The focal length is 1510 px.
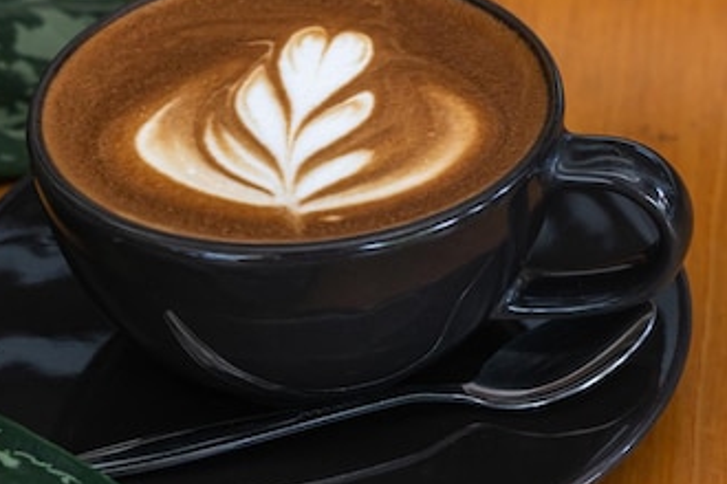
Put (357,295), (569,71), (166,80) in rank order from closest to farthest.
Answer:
1. (357,295)
2. (166,80)
3. (569,71)

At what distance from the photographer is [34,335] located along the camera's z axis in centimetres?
48

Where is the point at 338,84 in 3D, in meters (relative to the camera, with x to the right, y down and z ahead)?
(-0.01, -0.05, 0.47)

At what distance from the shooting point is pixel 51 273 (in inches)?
19.7

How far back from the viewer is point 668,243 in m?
0.43

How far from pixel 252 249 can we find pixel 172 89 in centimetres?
10

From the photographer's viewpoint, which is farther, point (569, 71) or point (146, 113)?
point (569, 71)

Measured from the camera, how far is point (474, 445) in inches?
16.6

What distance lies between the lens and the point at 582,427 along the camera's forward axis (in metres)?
0.42

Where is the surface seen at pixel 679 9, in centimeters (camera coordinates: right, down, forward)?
(14, -10, 65)

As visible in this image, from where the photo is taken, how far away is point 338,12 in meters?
0.50

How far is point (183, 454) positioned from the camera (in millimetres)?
418

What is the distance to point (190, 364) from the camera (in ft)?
1.40

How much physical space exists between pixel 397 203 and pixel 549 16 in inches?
10.1

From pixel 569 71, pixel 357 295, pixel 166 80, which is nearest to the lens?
pixel 357 295

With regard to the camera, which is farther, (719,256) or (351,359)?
(719,256)

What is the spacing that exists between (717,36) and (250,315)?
0.31m

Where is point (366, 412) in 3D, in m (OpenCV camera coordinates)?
(0.00, 0.05, 0.43)

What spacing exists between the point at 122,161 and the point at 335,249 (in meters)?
0.09

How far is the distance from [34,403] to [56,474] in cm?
10

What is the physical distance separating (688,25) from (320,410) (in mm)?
289

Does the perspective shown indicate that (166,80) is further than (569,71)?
No

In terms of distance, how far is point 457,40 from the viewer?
479 mm
